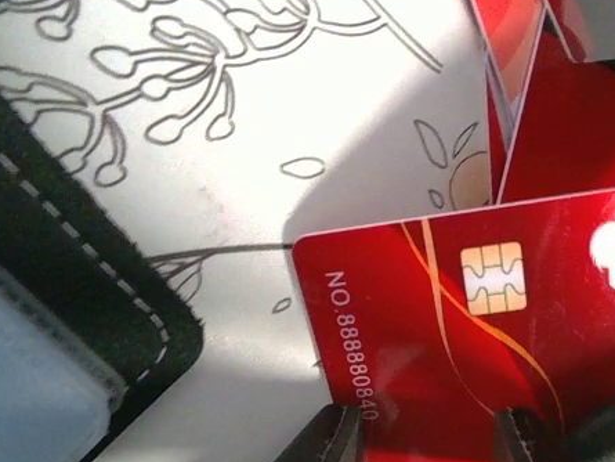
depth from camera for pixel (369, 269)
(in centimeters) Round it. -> 8cm.
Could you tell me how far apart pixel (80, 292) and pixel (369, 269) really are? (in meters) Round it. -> 0.04m.
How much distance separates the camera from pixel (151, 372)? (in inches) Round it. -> 3in.
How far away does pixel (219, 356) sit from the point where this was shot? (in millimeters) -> 84mm.
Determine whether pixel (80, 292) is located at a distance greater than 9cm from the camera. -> Nope.
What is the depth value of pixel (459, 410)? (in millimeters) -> 90mm.
